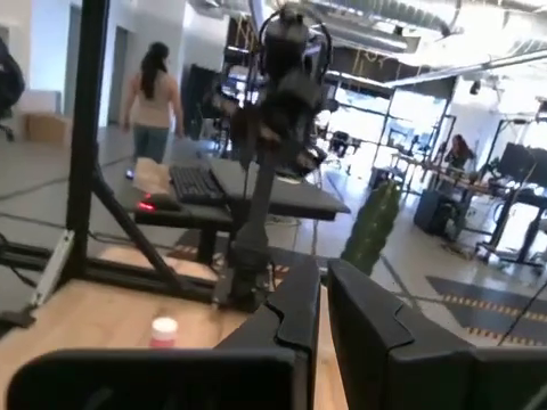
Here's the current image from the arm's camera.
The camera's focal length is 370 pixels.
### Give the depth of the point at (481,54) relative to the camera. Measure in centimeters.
477.7 centimeters

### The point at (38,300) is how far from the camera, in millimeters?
697 millimeters

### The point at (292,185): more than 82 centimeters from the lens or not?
yep

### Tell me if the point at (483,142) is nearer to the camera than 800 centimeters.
yep

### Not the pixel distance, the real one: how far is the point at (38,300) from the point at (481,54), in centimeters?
563.8 centimeters

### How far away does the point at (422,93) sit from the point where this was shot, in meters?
5.276 meters

